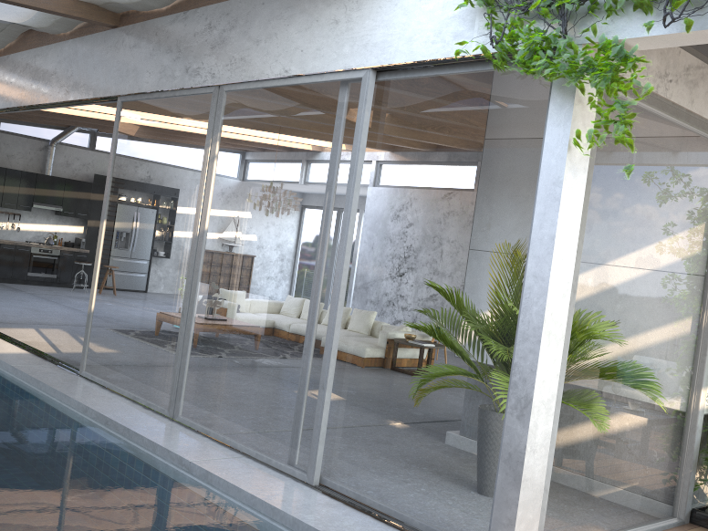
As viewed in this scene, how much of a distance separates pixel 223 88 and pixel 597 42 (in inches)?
135

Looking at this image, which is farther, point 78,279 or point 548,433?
point 78,279

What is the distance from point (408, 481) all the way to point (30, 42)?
7.77m

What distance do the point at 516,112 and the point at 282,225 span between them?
204cm

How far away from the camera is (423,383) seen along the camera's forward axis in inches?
187

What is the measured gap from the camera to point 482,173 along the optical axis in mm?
4558

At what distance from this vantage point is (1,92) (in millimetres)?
10492

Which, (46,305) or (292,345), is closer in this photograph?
(292,345)

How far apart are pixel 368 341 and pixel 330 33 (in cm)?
214

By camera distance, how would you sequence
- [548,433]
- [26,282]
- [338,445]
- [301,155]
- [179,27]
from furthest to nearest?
1. [26,282]
2. [179,27]
3. [301,155]
4. [338,445]
5. [548,433]

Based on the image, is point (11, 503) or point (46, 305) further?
point (46, 305)

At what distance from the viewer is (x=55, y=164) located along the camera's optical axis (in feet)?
57.8

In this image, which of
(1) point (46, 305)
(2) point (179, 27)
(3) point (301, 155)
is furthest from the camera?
(1) point (46, 305)

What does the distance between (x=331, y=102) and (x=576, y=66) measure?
1.96 metres

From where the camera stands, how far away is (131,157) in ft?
25.1

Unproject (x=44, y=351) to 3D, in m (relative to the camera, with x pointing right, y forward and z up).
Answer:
(-3.40, 9.11, -0.95)

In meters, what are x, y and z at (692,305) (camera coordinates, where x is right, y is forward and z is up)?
(2.23, 5.22, -0.26)

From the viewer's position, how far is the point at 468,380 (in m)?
4.49

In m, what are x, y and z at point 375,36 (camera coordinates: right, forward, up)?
(0.14, 5.21, 1.47)

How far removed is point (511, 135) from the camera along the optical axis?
4428 mm

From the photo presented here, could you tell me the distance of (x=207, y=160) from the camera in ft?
21.7

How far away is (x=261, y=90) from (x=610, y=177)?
287cm

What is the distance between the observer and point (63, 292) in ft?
53.8
